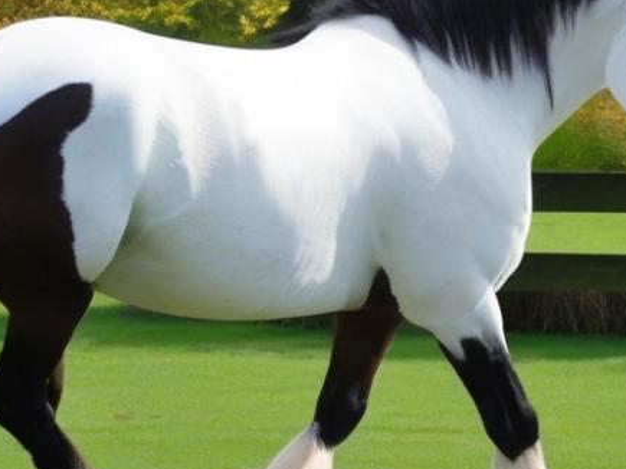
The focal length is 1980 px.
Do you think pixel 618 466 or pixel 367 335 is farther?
pixel 618 466

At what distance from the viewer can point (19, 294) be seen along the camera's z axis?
16.8 ft

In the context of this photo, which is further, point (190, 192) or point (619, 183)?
point (619, 183)

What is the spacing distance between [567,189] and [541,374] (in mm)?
2011

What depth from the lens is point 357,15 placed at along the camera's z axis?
19.6 feet

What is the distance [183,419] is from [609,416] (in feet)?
6.91

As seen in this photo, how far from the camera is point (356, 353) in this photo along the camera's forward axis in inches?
239

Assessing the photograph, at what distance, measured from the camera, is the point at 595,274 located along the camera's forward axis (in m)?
12.9

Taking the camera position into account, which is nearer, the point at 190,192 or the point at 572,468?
the point at 190,192

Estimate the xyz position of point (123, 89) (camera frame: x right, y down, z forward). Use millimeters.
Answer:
(-491, -374, 5096)

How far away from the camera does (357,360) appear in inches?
239

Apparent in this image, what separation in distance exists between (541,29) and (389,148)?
29.7 inches

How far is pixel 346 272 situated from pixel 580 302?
795 cm

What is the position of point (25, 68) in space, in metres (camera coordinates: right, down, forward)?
(-0.75, -0.43, 5.11)

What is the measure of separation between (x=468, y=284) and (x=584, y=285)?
24.2 feet

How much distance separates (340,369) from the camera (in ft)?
20.0

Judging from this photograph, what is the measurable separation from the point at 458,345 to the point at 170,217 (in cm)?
100

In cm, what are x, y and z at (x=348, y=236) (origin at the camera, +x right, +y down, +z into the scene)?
(10, 1, 557)

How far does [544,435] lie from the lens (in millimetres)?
9303

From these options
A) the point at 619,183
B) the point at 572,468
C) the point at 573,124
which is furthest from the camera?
the point at 573,124

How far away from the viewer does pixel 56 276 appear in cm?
511

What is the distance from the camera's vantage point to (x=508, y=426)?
18.6 feet

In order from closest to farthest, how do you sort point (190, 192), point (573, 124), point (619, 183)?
point (190, 192), point (619, 183), point (573, 124)
